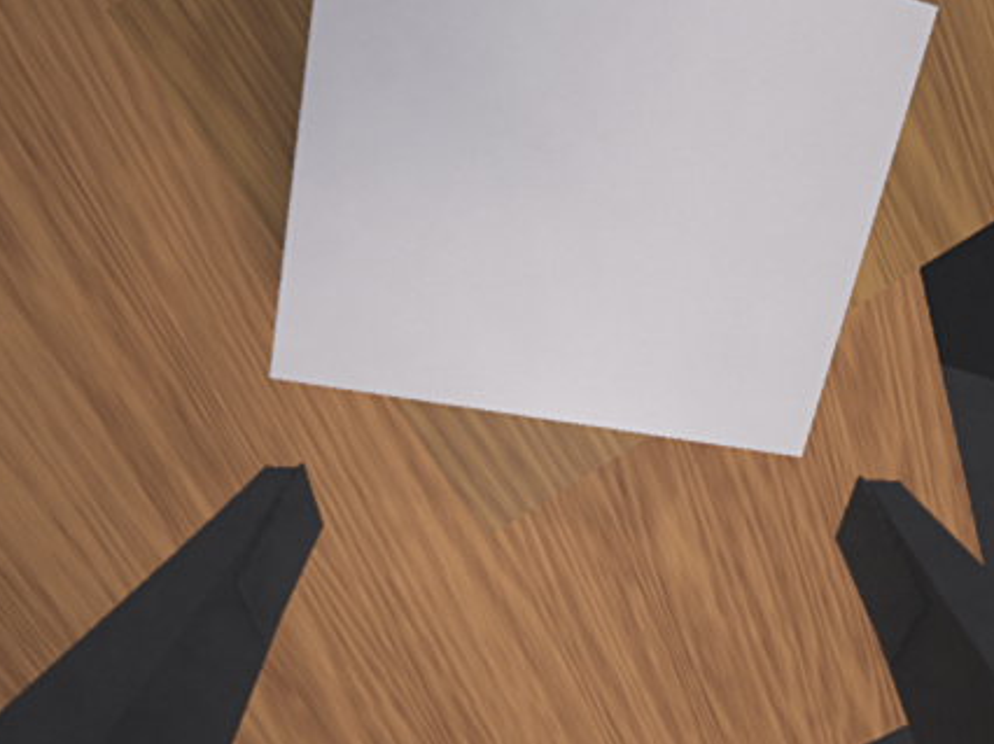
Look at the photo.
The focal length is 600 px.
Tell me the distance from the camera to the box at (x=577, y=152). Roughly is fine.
24 centimeters
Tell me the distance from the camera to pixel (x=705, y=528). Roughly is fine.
37 centimeters
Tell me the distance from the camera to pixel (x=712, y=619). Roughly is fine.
39 centimeters
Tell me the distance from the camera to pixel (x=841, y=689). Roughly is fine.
42 centimeters
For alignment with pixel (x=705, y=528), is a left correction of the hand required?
nope
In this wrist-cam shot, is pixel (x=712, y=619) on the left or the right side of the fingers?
right
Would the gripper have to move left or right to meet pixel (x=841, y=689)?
right
